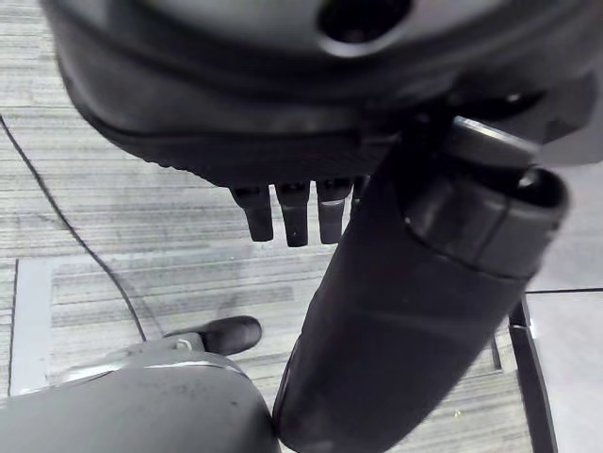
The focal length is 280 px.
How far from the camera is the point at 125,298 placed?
556mm

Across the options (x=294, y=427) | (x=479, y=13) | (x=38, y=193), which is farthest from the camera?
(x=38, y=193)

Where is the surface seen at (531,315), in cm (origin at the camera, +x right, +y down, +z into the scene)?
(49.2, 17.2, 64.6)

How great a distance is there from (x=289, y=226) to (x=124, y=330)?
0.561m

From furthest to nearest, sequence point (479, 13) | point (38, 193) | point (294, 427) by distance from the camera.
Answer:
point (38, 193) → point (294, 427) → point (479, 13)

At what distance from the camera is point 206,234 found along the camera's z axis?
597mm

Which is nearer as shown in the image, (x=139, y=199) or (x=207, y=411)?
(x=207, y=411)

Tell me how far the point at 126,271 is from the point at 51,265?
5.20 inches

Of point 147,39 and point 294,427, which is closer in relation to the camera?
point 147,39

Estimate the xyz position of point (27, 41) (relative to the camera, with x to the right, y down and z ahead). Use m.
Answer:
(-0.611, -0.421, 0.591)

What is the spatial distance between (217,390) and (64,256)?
25.05 inches

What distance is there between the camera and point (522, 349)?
26.46 inches

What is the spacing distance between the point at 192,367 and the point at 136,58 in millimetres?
139

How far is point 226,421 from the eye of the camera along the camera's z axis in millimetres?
87

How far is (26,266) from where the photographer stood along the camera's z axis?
21.01 inches

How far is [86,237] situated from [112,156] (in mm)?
171

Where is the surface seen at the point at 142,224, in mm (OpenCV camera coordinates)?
(-345, -30, 578)

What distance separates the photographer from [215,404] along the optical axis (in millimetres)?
90

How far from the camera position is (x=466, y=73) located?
4.2 cm

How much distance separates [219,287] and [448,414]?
59.7 centimetres

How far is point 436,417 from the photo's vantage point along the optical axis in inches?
25.81

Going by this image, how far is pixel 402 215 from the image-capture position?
1.64 inches

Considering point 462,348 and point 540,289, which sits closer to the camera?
point 462,348
